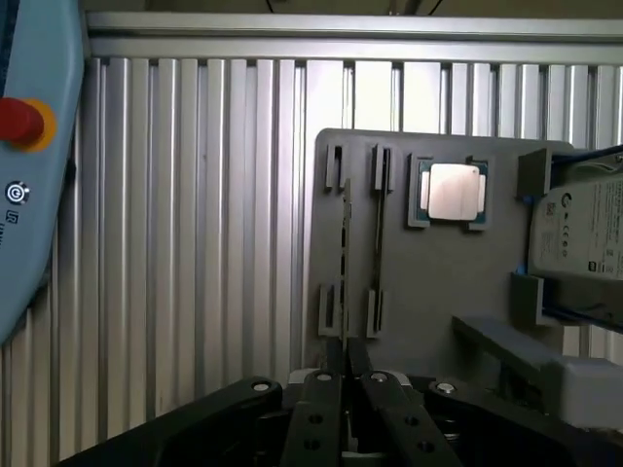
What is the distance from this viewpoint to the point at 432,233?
0.305m

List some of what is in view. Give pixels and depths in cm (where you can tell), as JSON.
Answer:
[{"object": "ram", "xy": [344, 243]}, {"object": "drive", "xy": [584, 229], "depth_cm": 24.1}, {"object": "processor", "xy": [453, 191], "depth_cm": 29.1}]

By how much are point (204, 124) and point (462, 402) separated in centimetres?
28.8

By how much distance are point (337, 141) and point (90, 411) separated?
11.75 inches

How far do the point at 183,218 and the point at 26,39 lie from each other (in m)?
0.164

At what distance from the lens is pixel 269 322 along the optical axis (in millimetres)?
312

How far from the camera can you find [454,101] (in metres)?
0.311

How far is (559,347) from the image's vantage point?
310 mm

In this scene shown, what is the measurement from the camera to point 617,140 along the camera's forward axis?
1.023ft

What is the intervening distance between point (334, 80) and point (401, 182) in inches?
3.93

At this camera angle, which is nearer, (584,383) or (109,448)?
(109,448)

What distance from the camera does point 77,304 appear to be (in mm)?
313

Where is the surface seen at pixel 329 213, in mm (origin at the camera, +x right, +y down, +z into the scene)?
(15, -20, 307)

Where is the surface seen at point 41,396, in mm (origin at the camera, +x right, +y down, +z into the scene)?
(-222, 131, 312)

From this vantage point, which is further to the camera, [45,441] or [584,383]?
[45,441]

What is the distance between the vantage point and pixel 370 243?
0.305 meters

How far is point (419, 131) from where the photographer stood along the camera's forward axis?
310mm

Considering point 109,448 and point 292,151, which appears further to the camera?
point 292,151
